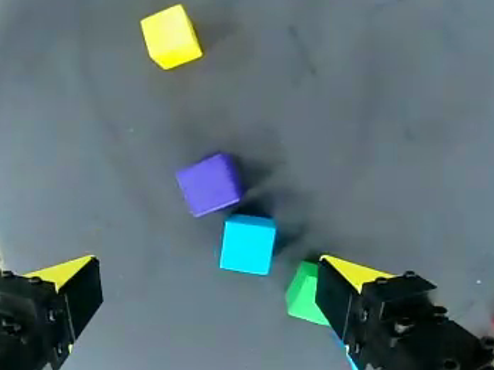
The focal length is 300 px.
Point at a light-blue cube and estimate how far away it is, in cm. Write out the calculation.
Location: (249, 236)
Opposite edges: (224, 240), (273, 247)
Size in the image = sqrt((273 - 224)**2 + (247 - 240)**2) = 49 px
Physical size ~ 2.9 cm
Distance = focal length * physical size / size in the image = 300 * 2.9 / 49 = 17.8 cm
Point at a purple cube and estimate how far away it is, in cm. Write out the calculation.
Location: (207, 183)
Opposite edges: (183, 195), (236, 174)
Size in the image = sqrt((236 - 183)**2 + (195 - 174)**2) = 57 px
Physical size ~ 3.4 cm
Distance = focal length * physical size / size in the image = 300 * 3.4 / 57 = 17.9 cm
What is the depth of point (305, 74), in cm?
19.7
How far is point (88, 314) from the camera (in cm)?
8.8
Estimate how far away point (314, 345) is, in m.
0.191
